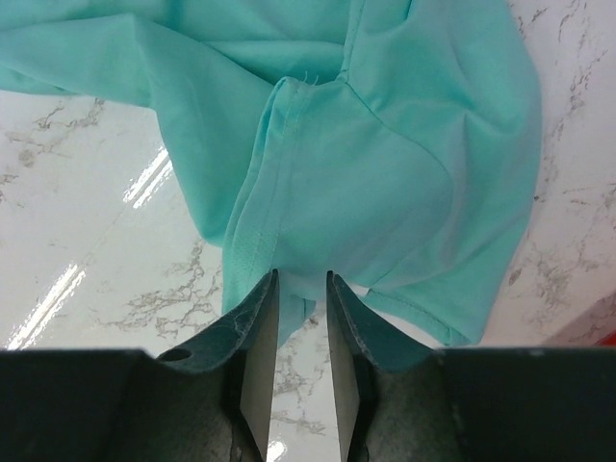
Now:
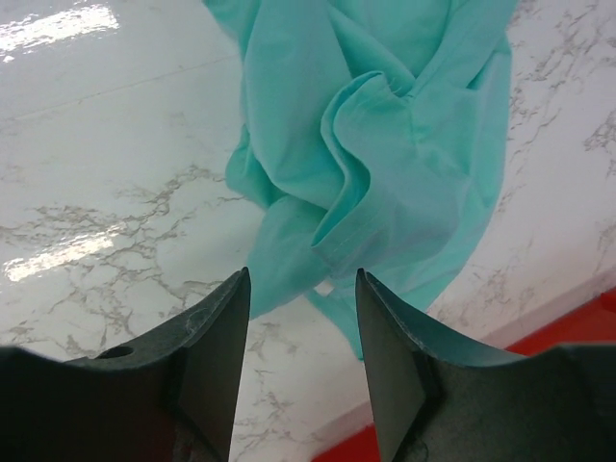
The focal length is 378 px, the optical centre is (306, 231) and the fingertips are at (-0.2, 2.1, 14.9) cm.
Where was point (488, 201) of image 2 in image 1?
[511, 123]
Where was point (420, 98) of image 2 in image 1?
[352, 67]
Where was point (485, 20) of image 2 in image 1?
out of view
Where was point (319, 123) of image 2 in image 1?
[250, 160]
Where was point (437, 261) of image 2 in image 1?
[479, 218]
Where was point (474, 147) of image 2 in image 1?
[456, 73]
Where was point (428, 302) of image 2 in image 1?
[506, 262]
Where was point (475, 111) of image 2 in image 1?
[426, 37]
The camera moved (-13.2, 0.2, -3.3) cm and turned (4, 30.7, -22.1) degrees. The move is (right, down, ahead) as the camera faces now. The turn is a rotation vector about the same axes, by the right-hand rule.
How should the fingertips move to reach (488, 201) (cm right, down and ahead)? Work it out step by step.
Match in image 1: (511, 123)
Lens distortion: small
Corrected for the turn = (511, 123) rotated by (-4, -30.7, 22.1) degrees = (311, 200)
Parallax in x = 311 - 488 = -177 px
Pixels from centre = 311 - 306 = 5 px
Depth = (focal length * move right - pixels from centre * move ahead) / parallax = (378 * (-13.2) - 5 * (-3.3)) / (-177) = (-4989.6 - (-16.5)) / (-177) = -4973.1 / (-177) = 28.1 cm
Right of the camera: about 13.7 cm
Down from the camera: about -2.3 cm
From the fingertips = (right, down, depth) - fingertips = (13.7, -2.3, 28.1) - (-0.2, 2.1, 14.9) = (13.9, -4.4, 13.2) cm
Between the fingers? no
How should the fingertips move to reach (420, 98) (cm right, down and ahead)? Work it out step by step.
Match in image 1: (352, 67)
Lens distortion: small
Corrected for the turn = (352, 67) rotated by (-4, -30.7, 22.1) degrees = (204, 82)
Parallax in x = 204 - 420 = -216 px
Pixels from centre = 204 - 306 = -102 px
Depth = (focal length * move right - pixels from centre * move ahead) / parallax = (378 * (-13.2) - (-102) * (-3.3)) / (-216) = (-4989.6 - 336.6) / (-216) = -5326.2 / (-216) = 24.7 cm
Right of the camera = (x - centre x) * depth / focal length = (420 - 306) * 24.7 / 378 = 7.4 cm
Down from the camera = (y - centre y) * depth / focal length = (98 - 231) * 24.7 / 378 = -8.7 cm
From the fingertips = (right, down, depth) - fingertips = (7.4, -8.7, 24.7) - (-0.2, 2.1, 14.9) = (7.6, -10.8, 9.8) cm
Between the fingers? no
